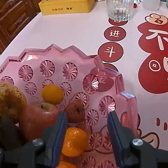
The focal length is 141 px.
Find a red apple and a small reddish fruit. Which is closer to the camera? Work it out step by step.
Red apple: at (38, 120), depth ~ 16.3 cm
Small reddish fruit: at (75, 112), depth ~ 18.9 cm
Depths: 16.3 < 18.9
Closer: red apple
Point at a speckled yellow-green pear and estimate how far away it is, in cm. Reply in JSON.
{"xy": [5, 102], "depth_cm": 17.1}
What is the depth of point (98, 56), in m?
0.20
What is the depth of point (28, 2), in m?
1.28
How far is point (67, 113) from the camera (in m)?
0.19
